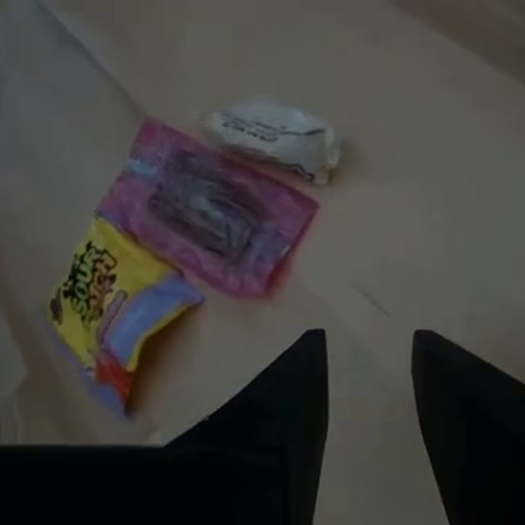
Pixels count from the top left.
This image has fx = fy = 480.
Which vertical edge of the picture, left or right, is furthest from the yellow wrapper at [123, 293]? Answer: right
In an image editor, if I drag the gripper horizontally until it overlaps the yellow wrapper, which direction, right or left, do I drag? Answer: left
In a Cartesian frame with y pointing up over the image, would subtracting the y of the pink packet at [206, 212] from the y of the yellow wrapper give a positive or negative number? Answer: negative
If the pink packet at [206, 212] were pushed farther away from the gripper in the camera view, which side of the gripper would it end up on, right or left? Answer: left
With scissors working down from the picture's top, which of the yellow wrapper or the pink packet at [206, 212] do they reach first? Answer: the pink packet
